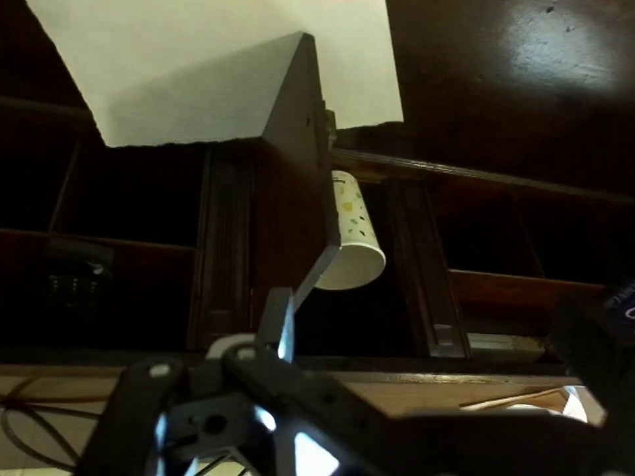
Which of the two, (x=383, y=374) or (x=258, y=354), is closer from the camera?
(x=258, y=354)

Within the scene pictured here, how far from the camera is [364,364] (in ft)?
1.318

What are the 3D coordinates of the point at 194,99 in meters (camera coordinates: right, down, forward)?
(-0.113, -0.128, 0.454)

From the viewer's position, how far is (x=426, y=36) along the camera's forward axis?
1.379ft

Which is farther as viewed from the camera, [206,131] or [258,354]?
[206,131]

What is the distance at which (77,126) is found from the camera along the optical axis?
1.529ft

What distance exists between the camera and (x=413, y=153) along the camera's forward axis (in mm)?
536

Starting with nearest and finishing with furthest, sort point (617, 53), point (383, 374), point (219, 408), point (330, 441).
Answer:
point (330, 441) → point (219, 408) → point (383, 374) → point (617, 53)

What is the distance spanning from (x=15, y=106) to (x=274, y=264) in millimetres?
282

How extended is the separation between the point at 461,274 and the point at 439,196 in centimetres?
13.0

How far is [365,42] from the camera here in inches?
16.54

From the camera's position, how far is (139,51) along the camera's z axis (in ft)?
1.339

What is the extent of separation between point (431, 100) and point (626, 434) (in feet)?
1.437

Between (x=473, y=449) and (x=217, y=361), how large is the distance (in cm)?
6.0

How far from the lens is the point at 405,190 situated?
1.802 ft

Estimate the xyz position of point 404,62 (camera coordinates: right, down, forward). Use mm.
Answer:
(79, -160, 441)

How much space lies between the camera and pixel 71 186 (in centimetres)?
43.7

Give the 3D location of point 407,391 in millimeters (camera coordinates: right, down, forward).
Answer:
(79, 135, 424)

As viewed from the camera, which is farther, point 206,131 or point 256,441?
point 206,131

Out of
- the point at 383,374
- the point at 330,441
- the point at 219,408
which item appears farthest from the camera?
the point at 383,374

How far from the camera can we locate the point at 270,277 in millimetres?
370

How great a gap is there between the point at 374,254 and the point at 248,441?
0.364 metres

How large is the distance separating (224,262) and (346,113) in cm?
19.1
